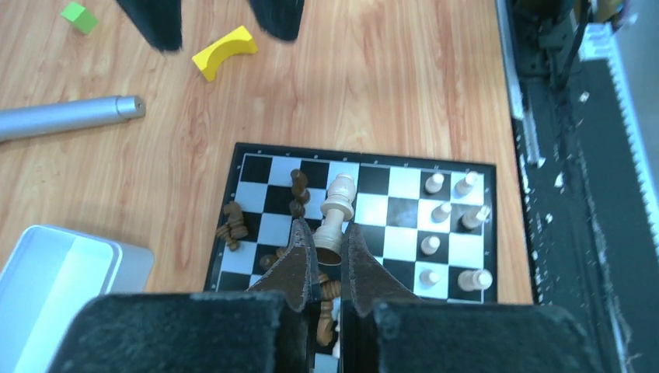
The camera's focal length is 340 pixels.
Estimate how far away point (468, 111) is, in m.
0.39
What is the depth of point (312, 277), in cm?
8.9
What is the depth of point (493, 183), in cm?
34.5
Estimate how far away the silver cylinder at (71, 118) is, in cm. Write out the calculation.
Actual span ≈ 3.2 cm
Opposite edges: (69, 102), (73, 129)
Span in pixels = √((73 - 69)² + (129 - 102)²) = 27 px
Distance from the camera = focal length × actual span / span in pixels = 340 × 3.2 / 27 = 40.3 cm
